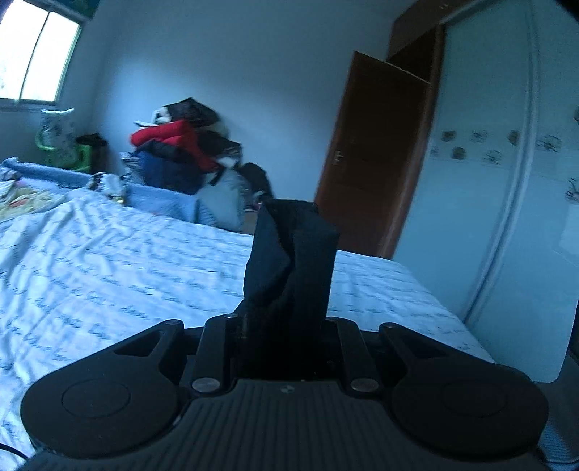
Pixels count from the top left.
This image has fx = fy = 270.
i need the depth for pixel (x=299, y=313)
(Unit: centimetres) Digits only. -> 9.5
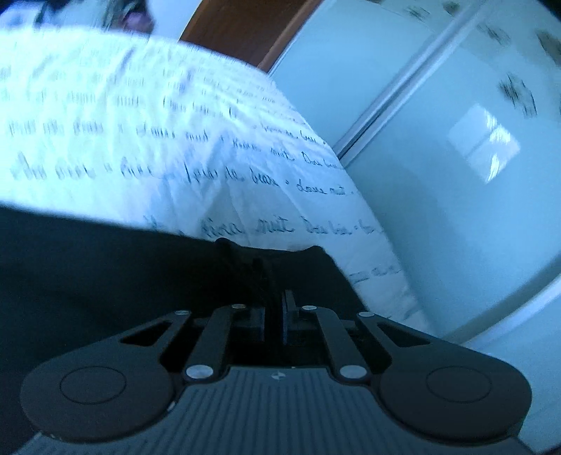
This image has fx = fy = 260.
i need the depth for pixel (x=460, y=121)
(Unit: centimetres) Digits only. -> 54.9
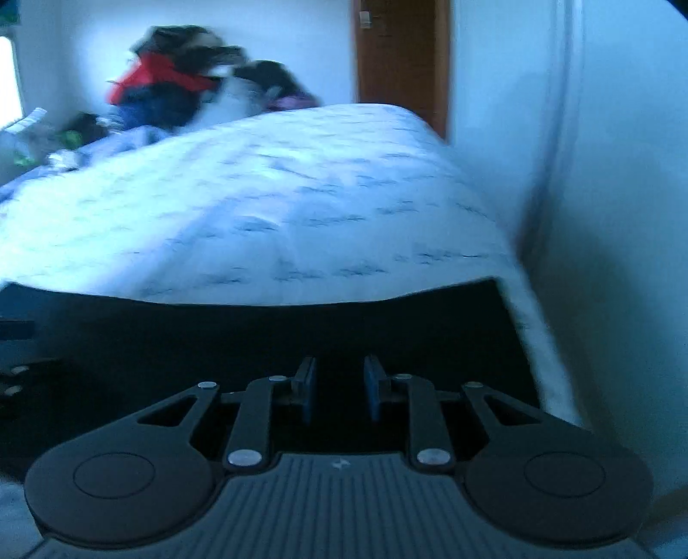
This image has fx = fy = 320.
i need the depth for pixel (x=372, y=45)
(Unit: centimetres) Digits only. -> 181.5
